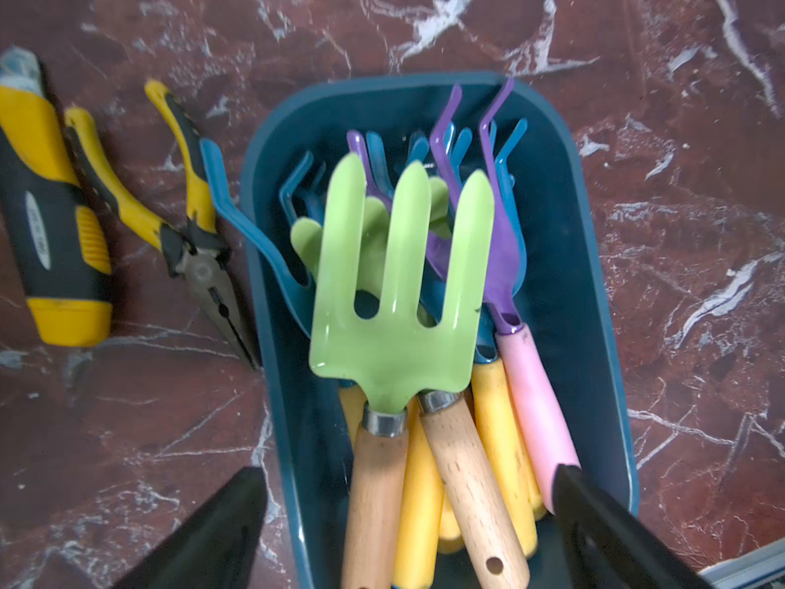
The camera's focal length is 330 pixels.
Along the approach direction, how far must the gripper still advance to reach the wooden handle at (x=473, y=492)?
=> Around 3.1 cm.
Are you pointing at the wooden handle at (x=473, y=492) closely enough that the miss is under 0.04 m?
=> Nope.
